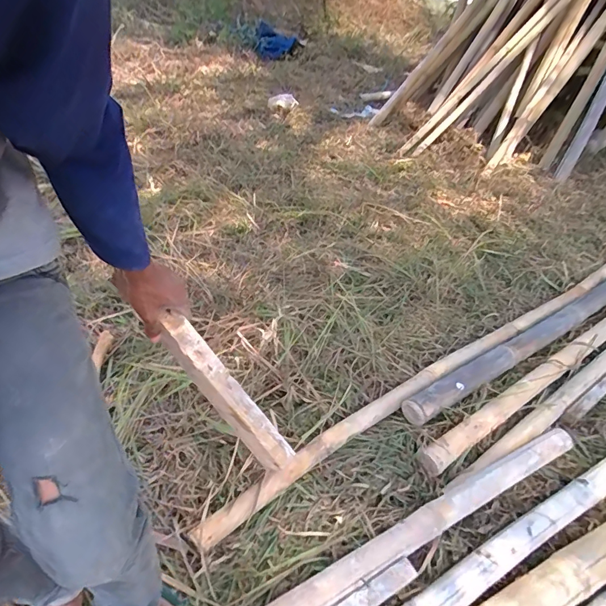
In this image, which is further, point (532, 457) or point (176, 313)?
point (532, 457)

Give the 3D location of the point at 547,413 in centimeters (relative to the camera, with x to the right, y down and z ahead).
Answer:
(68.7, 31.0, 119.5)

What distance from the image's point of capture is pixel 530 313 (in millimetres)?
1540

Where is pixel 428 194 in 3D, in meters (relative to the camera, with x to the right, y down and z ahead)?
(0.656, -0.570, 2.229)

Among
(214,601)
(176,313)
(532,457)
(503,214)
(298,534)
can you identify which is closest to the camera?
(176,313)

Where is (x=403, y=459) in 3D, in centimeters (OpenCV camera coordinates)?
(25.6, 39.7, 107.9)

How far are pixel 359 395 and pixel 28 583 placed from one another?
842 mm

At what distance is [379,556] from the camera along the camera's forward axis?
85.5 centimetres

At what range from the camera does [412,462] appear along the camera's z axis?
3.508ft

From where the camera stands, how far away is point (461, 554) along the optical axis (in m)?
0.917

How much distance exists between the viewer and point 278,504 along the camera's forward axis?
0.985m

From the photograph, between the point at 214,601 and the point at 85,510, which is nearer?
the point at 85,510

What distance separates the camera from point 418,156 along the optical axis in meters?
2.628

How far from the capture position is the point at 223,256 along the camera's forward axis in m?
1.605

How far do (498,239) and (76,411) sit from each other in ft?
6.122

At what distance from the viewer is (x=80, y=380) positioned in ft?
1.418

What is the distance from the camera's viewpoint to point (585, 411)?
1233 mm

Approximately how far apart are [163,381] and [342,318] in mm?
596

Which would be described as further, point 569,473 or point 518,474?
point 569,473

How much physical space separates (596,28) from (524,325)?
134.8 cm

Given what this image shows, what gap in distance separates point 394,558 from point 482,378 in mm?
588

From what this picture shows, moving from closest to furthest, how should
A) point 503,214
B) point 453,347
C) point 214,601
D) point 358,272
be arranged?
point 214,601 → point 453,347 → point 358,272 → point 503,214

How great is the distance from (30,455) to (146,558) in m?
0.269
